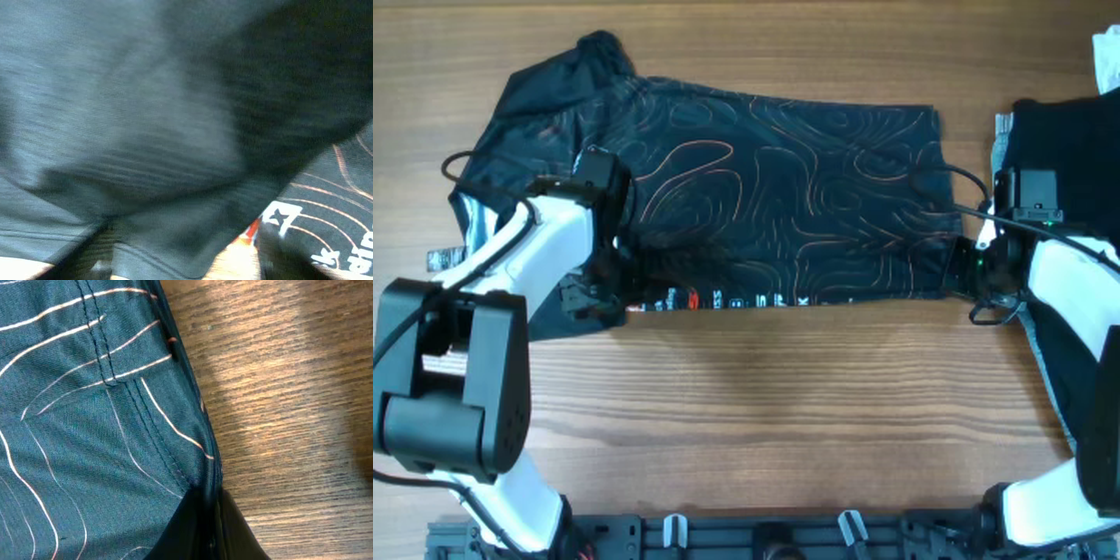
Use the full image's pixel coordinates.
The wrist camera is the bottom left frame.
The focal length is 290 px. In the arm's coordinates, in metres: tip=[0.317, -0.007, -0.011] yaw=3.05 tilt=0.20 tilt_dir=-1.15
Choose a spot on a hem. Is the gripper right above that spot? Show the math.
Hem: pixel (180, 451)
Spot straight below the gripper: (206, 496)
Gap right in the image ~ -0.008 m
Gap up in the image ~ 0.016 m
Image right, in the arm's axes = (cos(yaw), sin(yaw)) = (cos(3.05), sin(3.05)) = (-0.996, 0.091)
Image up, in the arm's axes = (-sin(yaw), cos(yaw)) = (-0.091, -0.996)
Move = gap right * image right + gap up * image up = -0.008 * (-0.996, 0.091) + 0.016 * (-0.091, -0.996) = (0.007, -0.017) m
Target = tip + move = (0.317, -0.007) + (0.007, -0.017) = (0.324, -0.024) m
Distance to move = sqrt(0.007**2 + (-0.017)**2) = 0.018 m
Lined up (within 0.02 m)? 0.018 < 0.02, so yes
